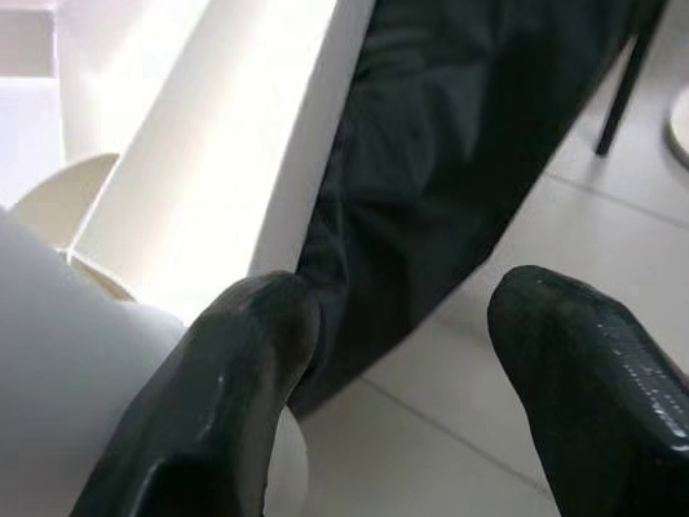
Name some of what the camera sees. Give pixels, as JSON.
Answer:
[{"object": "white leg", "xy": [39, 420]}]

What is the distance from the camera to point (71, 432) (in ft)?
0.224

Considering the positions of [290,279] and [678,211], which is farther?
[678,211]

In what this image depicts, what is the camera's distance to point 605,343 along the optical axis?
6.6 cm

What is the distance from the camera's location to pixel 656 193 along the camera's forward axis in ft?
2.809

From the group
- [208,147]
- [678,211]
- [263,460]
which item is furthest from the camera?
[678,211]

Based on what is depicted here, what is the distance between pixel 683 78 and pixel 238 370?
112.7cm

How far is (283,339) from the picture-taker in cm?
8.0

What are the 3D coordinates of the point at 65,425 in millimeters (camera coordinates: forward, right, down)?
(68, -36, 22)

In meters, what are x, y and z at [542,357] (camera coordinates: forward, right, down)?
(0.080, 0.031, 0.015)

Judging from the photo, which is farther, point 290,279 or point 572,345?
point 290,279

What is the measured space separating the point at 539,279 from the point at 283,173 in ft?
0.301

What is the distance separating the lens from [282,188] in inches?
6.33

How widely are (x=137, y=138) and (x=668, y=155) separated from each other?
961mm

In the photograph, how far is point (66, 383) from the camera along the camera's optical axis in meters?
0.068

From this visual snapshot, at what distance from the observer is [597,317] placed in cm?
7.0

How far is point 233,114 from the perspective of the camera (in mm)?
173
